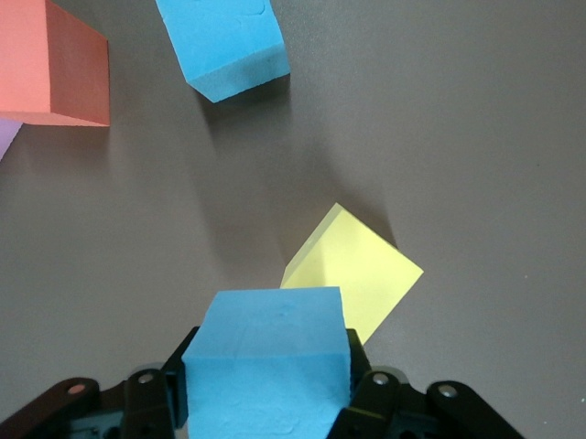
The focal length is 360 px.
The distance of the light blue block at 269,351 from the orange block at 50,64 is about 8.0 inches.
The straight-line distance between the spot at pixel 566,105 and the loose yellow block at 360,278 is 7.7 inches.
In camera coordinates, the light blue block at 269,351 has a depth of 4.8 inches.
